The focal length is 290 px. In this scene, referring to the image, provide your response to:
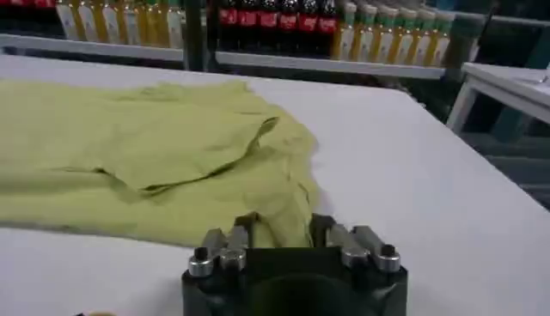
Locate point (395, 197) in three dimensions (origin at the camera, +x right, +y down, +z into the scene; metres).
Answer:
(0.103, 0.029, 0.249)

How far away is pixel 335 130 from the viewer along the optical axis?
0.341 m

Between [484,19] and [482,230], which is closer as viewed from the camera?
[482,230]

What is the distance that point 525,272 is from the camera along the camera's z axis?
0.196 metres

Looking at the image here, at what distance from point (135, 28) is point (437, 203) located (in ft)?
3.524

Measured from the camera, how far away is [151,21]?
95.2 centimetres

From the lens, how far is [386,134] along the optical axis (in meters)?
0.348

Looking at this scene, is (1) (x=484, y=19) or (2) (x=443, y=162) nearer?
(2) (x=443, y=162)

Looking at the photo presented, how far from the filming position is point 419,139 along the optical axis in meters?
0.347

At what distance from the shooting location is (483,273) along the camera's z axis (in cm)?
19.1

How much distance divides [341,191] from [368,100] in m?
0.237

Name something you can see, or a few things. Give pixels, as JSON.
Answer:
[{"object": "T-shirt", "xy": [128, 146]}]

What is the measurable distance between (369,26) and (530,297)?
0.994m

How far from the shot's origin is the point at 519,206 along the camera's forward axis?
25.7cm

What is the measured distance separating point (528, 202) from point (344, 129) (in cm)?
19.2

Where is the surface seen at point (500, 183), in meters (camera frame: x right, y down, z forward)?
(0.226, 0.020, 0.287)

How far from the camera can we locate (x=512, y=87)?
2.476 feet

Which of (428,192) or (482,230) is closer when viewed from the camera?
(482,230)
